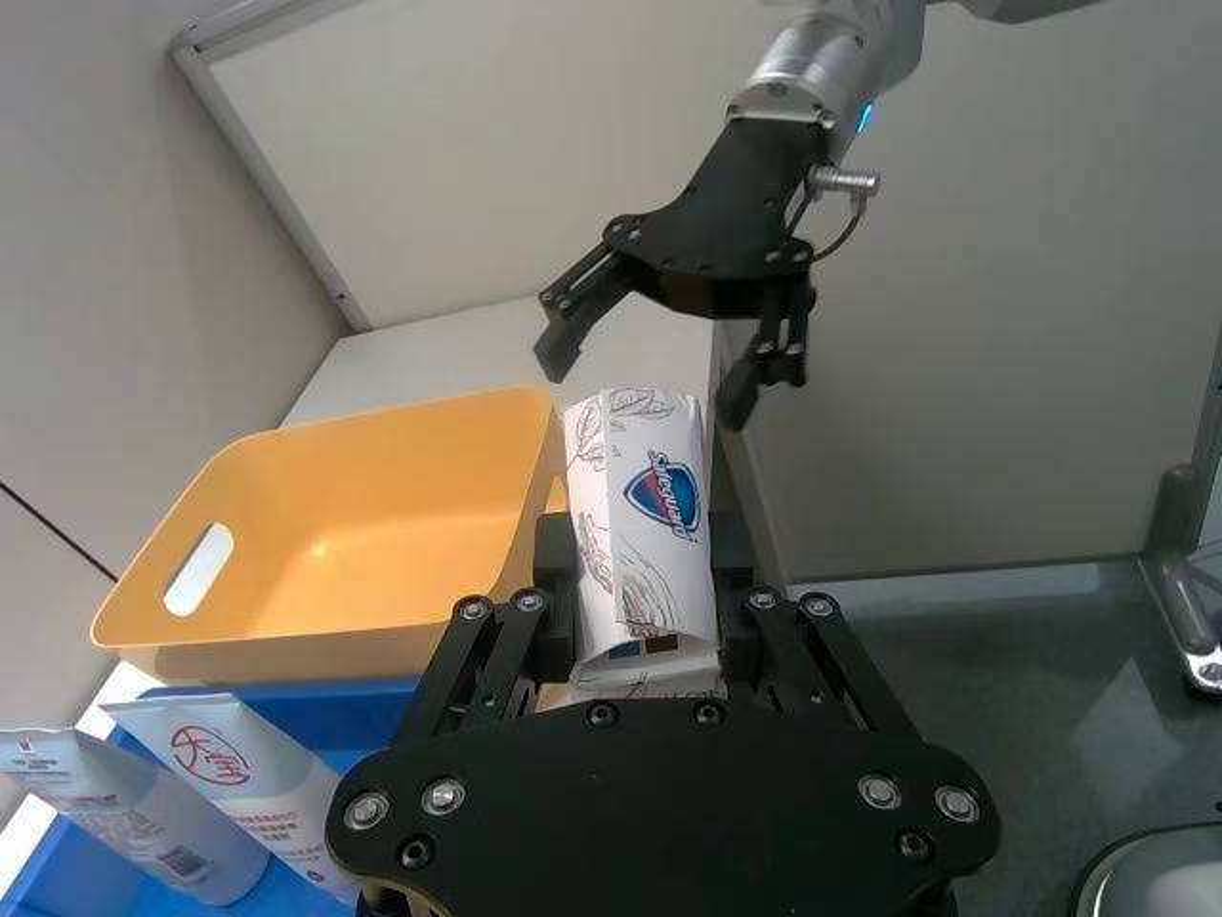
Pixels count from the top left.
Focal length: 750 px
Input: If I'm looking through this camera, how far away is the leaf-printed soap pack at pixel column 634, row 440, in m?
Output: about 0.167 meters
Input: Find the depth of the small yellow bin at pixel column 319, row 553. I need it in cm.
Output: about 65.3 centimeters
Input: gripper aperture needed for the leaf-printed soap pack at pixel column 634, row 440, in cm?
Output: about 2.7 centimeters
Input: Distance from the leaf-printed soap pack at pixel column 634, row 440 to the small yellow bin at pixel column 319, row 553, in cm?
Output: about 55.7 centimeters
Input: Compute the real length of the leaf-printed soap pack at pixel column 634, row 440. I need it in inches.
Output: about 2.5 inches
